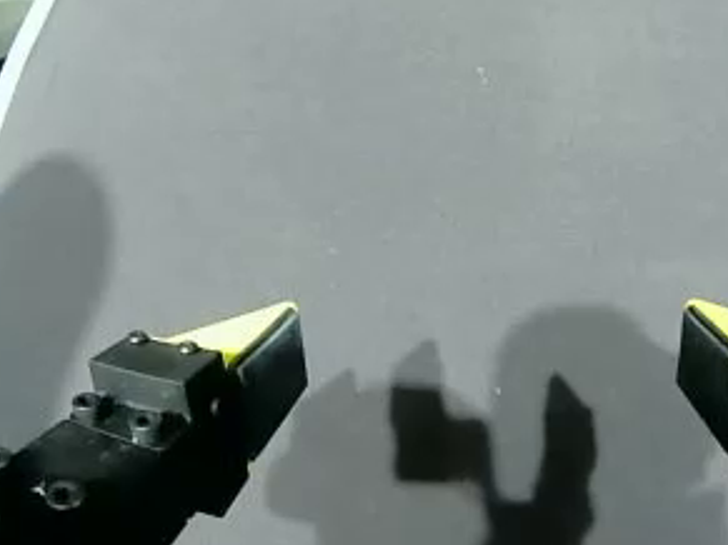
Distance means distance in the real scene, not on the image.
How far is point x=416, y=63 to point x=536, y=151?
3 inches.
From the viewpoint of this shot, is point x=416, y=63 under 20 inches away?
Yes.
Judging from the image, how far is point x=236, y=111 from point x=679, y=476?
11 inches.
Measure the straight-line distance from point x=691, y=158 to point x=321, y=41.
9 inches.
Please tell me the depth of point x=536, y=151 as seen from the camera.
10 inches.
